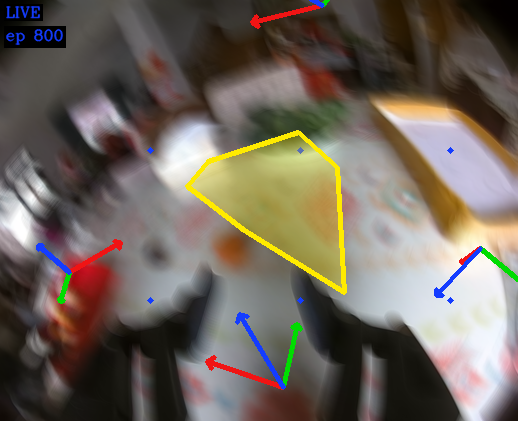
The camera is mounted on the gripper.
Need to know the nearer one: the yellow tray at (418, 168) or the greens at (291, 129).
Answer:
The yellow tray
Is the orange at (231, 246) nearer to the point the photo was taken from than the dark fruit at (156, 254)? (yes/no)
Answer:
Yes
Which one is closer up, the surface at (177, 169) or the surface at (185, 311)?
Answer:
The surface at (185, 311)
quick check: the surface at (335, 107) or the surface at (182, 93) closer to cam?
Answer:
The surface at (335, 107)
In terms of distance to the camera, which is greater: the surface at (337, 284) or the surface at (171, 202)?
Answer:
The surface at (171, 202)
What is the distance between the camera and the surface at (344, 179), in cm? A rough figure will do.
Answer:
23 cm
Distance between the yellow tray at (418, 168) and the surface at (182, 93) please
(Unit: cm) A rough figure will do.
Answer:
275 cm
